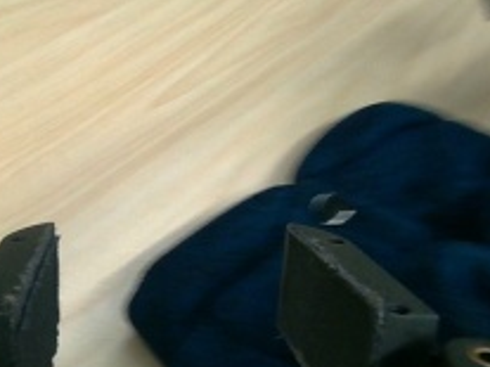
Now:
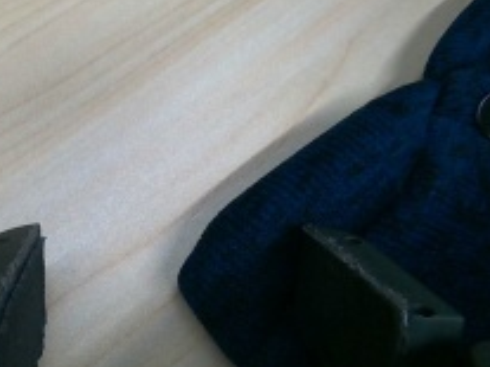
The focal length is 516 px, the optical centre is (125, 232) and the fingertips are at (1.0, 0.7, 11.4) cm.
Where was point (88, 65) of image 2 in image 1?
[64, 185]
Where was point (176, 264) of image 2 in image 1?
[123, 302]
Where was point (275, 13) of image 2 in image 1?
[191, 147]
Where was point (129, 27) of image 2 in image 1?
[91, 160]
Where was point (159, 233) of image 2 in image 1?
[106, 294]
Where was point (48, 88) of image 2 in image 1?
[37, 201]
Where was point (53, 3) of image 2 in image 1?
[42, 146]
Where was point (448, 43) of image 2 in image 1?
[308, 160]
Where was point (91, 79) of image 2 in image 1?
[65, 195]
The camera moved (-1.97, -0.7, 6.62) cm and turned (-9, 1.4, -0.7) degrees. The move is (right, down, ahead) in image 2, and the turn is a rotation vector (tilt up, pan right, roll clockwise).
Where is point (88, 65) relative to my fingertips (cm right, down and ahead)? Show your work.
Same point in image 1: (64, 185)
Lens distortion: small
Corrected for the turn = (64, 185) rotated by (9, -1.4, 0.7) degrees = (50, 100)
Disparity in x = 50 - 88 = -38 px
Pixels from centre = 50 - 125 = -75 px
Depth = (focal length * move right - pixels from centre * move ahead) / disparity = (516 * (-1.97) - (-75) * 6.62) / (-38) = (-1016.52 - (-496.5)) / (-38) = -520.02 / (-38) = 13.7 cm
Right of the camera = (x - centre x) * depth / focal length = (88 - 125) * 13.7 / 516 = -1.0 cm
Down from the camera = (y - centre y) * depth / focal length = (65 - 232) * 13.7 / 516 = -4.4 cm
From the fingertips = (right, down, depth) - fingertips = (-1.0, -4.4, 13.7) - (1.0, 0.7, 11.4) = (-2.0, -5.1, 2.3) cm
If I closed now, would that point be between the fingertips? no
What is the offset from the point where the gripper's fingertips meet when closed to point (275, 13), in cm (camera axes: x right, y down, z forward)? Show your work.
Same point in image 1: (191, 147)
Lens distortion: small
Corrected for the turn = (191, 147) rotated by (9, -1.4, 0.7) degrees = (182, 62)
Disparity in x = 182 - 275 = -93 px
Pixels from centre = 182 - 125 = 57 px
Depth = (focal length * move right - pixels from centre * move ahead) / disparity = (516 * (-1.97) - 57 * 6.62) / (-93) = (-1016.52 - 377.34) / (-93) = -1393.86 / (-93) = 15.0 cm
Right of the camera = (x - centre x) * depth / focal length = (275 - 125) * 15.0 / 516 = 4.4 cm
Down from the camera = (y - centre y) * depth / focal length = (13 - 232) * 15.0 / 516 = -6.4 cm
From the fingertips = (right, down, depth) - fingertips = (4.4, -6.4, 15.0) - (1.0, 0.7, 11.4) = (3.4, -7.1, 3.6) cm
If I closed now, would that point be between the fingertips? no
